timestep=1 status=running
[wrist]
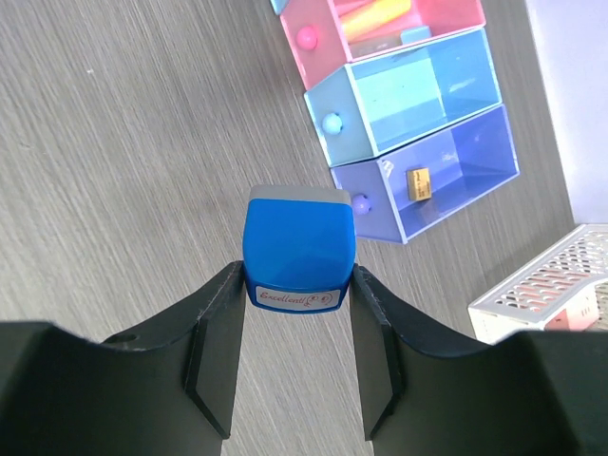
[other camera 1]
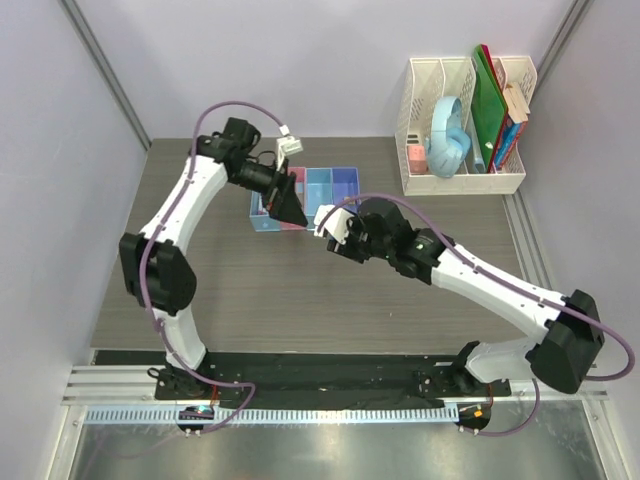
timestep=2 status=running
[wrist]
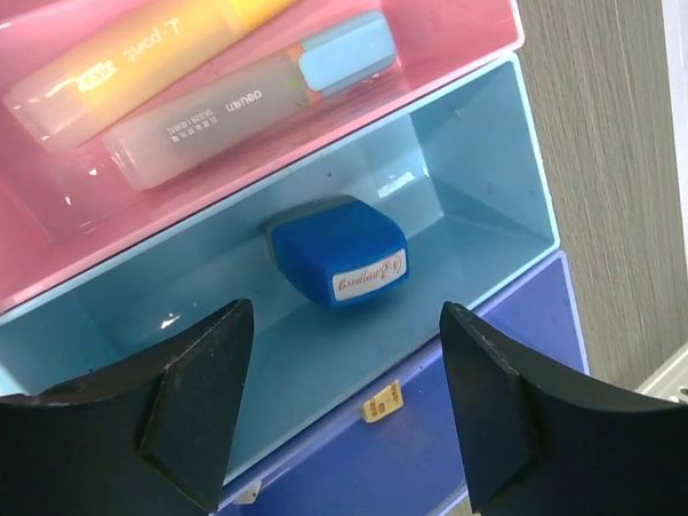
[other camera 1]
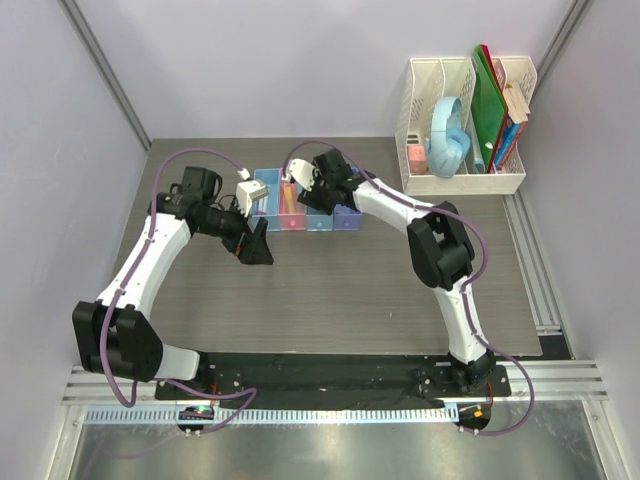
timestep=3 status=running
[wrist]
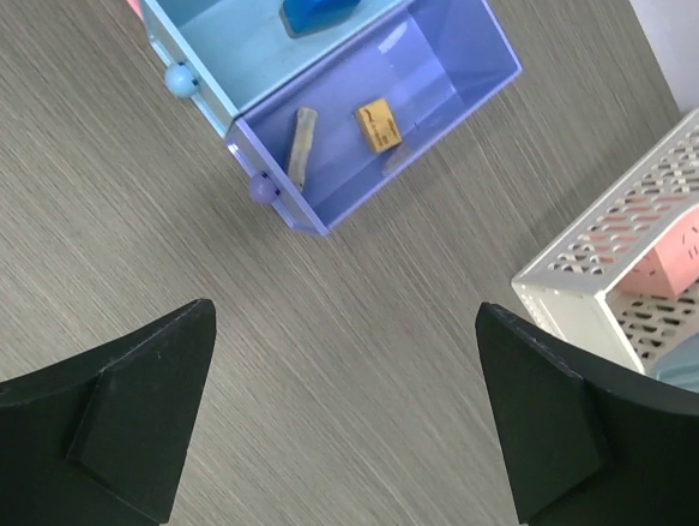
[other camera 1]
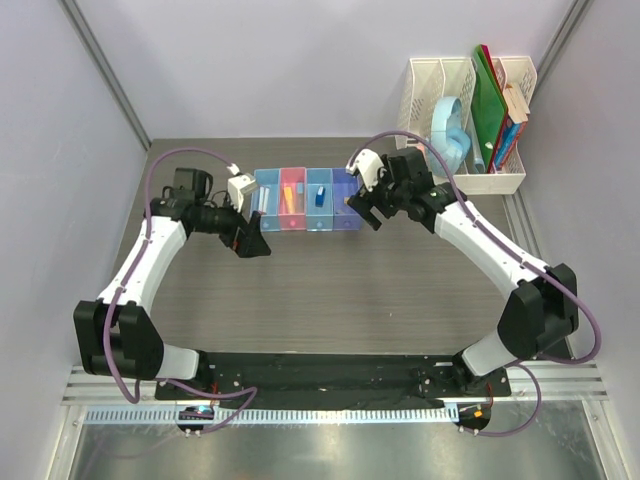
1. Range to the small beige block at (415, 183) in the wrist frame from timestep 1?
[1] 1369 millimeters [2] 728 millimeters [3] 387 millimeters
3
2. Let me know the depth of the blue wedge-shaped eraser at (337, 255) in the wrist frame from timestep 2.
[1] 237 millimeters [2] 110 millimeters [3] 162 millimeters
3
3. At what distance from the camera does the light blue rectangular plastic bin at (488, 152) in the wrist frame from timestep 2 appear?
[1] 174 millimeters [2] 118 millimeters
1
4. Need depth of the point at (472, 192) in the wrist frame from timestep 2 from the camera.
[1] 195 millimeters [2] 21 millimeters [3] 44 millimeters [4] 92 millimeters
1
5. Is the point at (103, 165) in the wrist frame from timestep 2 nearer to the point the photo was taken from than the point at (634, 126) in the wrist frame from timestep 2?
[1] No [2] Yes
2
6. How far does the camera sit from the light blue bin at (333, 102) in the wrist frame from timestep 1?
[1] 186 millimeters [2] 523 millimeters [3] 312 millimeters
3
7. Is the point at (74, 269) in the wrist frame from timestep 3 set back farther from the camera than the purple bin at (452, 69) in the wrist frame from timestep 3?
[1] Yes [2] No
2
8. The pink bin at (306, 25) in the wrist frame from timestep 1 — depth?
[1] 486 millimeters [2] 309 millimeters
2
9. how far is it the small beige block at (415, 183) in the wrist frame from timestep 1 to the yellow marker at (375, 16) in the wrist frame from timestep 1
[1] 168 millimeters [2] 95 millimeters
1
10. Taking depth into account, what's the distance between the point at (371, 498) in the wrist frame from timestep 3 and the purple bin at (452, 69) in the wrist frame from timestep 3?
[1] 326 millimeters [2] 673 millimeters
1
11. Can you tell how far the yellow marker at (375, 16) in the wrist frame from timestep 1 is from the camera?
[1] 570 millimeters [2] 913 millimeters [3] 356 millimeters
3
